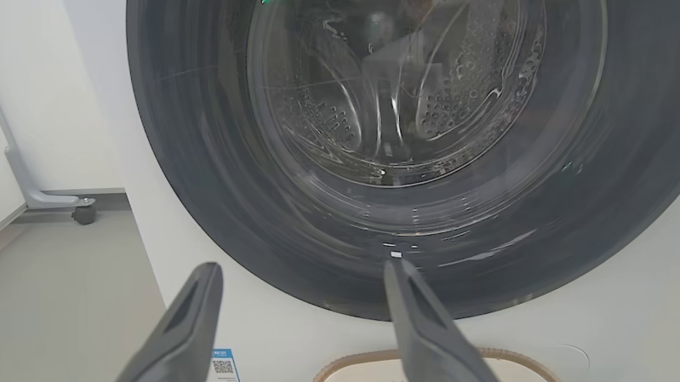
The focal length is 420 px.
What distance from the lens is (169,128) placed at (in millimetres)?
349

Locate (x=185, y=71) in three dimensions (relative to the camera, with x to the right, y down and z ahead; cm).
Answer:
(-12.7, -9.8, 33.9)

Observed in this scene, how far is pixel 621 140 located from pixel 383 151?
20.1cm

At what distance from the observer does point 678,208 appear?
1.409ft

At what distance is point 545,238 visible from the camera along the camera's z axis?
0.405 meters

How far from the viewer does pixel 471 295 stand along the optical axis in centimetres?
42.4

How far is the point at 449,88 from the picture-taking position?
0.393 meters

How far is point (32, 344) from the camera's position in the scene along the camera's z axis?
0.645 meters

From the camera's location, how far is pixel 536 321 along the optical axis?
0.491m

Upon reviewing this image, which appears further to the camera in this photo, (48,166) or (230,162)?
(48,166)

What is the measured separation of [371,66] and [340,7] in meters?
0.056

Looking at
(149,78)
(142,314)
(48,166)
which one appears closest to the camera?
(149,78)

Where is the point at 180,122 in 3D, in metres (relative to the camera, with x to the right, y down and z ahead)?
(-0.136, -0.058, 0.351)

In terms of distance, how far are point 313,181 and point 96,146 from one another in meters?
0.825

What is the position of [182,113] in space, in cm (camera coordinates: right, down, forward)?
(-13.4, -6.6, 34.9)

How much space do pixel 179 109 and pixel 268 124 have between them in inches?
3.17

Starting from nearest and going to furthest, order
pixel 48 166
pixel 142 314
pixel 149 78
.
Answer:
1. pixel 149 78
2. pixel 142 314
3. pixel 48 166

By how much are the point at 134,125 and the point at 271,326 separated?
0.274 m

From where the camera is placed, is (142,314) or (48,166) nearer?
(142,314)

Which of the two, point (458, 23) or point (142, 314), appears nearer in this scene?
point (458, 23)

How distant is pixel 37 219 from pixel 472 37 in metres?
1.153

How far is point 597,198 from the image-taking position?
0.393 metres

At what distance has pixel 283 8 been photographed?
0.350 meters
